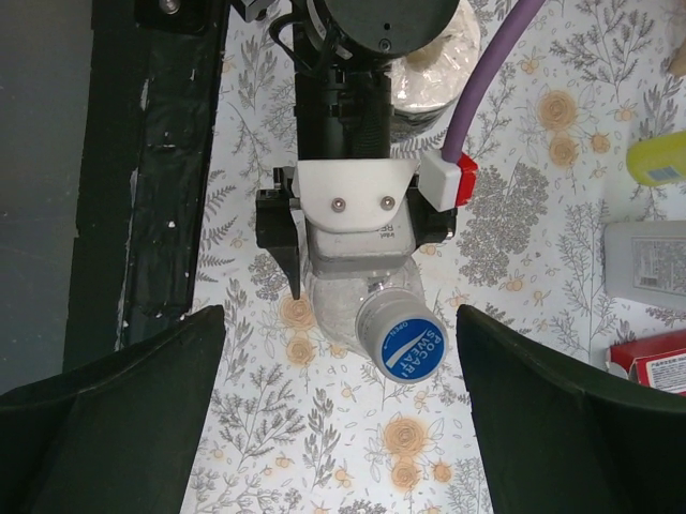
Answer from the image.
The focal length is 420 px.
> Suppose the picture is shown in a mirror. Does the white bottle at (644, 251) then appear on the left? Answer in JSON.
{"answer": "yes"}
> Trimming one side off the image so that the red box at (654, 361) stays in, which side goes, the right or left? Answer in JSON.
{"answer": "left"}
